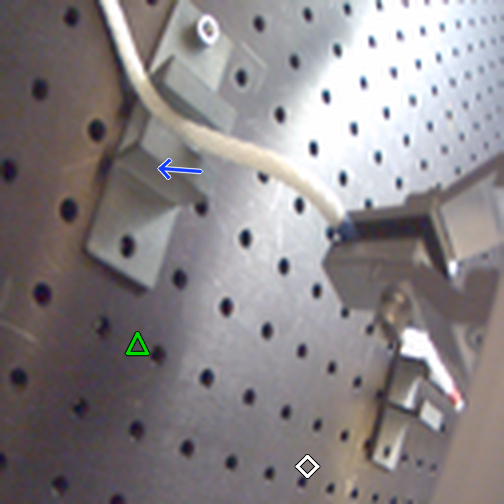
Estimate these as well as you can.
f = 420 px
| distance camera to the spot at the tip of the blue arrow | 13.4 centimetres |
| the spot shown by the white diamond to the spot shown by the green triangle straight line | 10.9 centimetres |
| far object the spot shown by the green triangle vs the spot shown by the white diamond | The spot shown by the white diamond |
